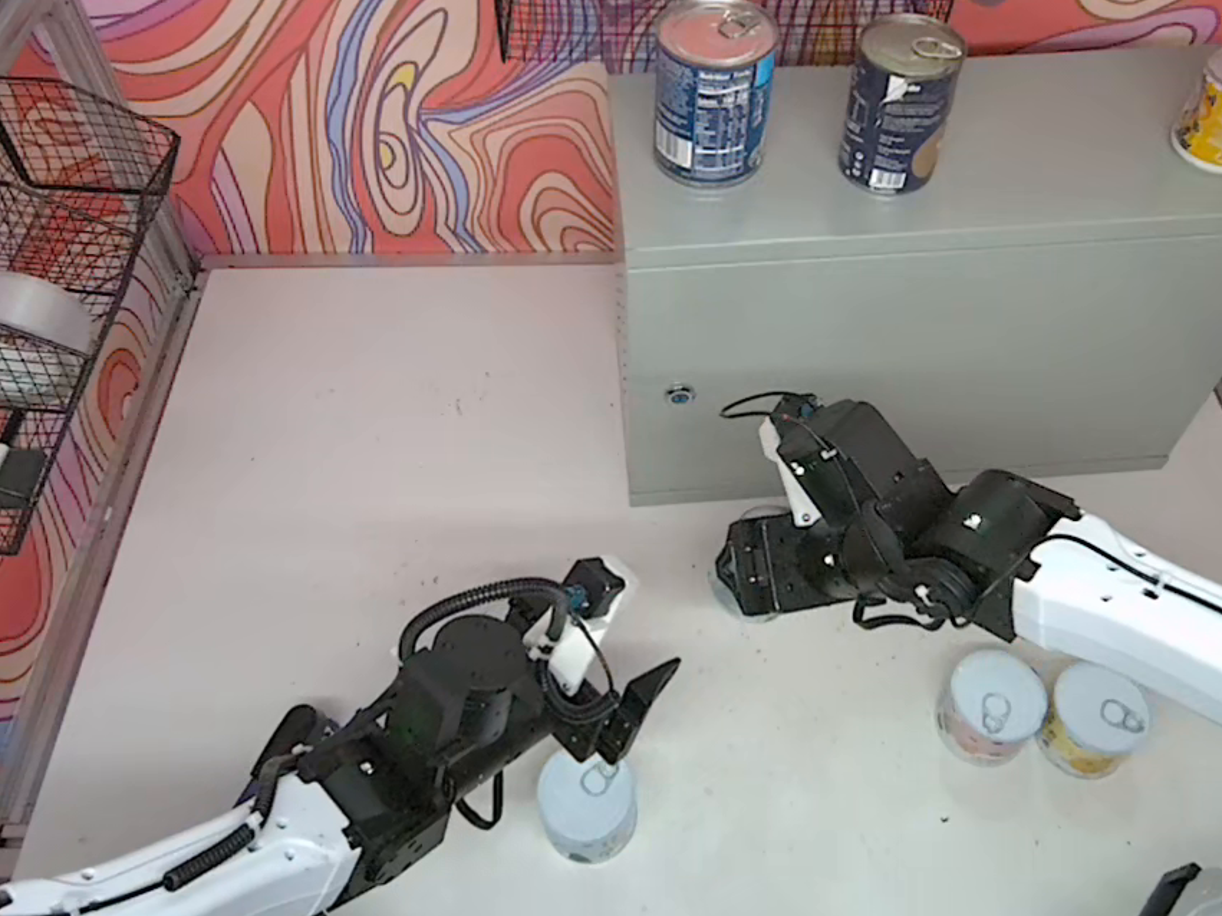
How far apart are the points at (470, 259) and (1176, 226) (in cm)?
77.2
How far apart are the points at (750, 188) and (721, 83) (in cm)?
10.5
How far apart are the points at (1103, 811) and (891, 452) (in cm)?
44.3
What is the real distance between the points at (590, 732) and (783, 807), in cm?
21.8
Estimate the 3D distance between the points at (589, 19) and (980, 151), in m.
0.428
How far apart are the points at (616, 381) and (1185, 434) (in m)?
0.559
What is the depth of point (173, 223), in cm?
121.1
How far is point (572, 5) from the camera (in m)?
1.051
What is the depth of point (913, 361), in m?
0.930
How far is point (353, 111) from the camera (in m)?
1.131
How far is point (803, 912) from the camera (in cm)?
80.0
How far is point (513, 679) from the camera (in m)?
0.628
